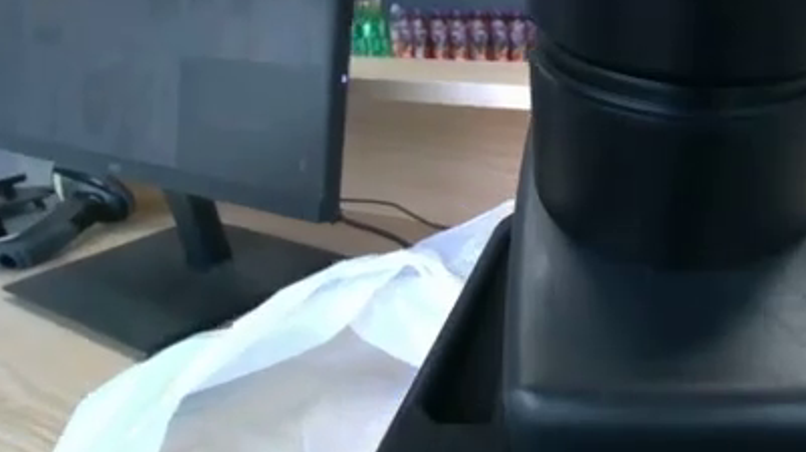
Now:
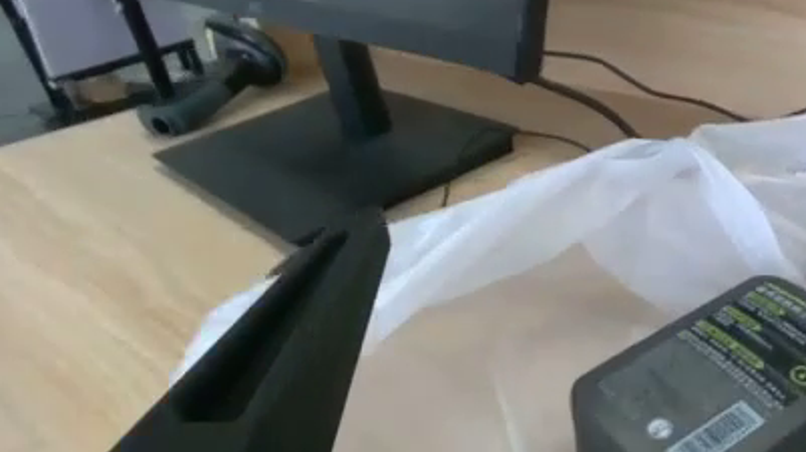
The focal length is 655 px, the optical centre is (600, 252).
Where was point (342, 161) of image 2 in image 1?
[186, 285]
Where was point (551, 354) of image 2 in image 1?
[338, 409]
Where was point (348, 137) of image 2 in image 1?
[191, 265]
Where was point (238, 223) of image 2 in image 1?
[90, 340]
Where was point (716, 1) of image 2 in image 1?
[487, 156]
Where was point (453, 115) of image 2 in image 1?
[284, 244]
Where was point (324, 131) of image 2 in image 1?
[169, 260]
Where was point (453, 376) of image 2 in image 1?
[266, 428]
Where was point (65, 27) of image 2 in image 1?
out of view
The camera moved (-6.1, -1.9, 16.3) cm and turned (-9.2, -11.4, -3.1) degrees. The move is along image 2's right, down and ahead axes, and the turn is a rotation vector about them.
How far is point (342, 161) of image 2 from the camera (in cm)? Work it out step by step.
Same point in image 1: (186, 285)
Lens distortion: small
Corrected for the turn = (186, 285) rotated by (9.2, 11.4, 3.1) degrees = (350, 164)
Parallax in x = 350 − 342 = 8 px, too small to triangulate
Depth ≈ 46.4 cm
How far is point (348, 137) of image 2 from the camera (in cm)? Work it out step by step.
Same point in image 1: (191, 265)
Lens distortion: small
Corrected for the turn = (191, 265) rotated by (9.2, 11.4, 3.1) degrees = (353, 146)
Parallax in y = 146 − 137 = 9 px, too small to triangulate
Depth ≈ 49.8 cm
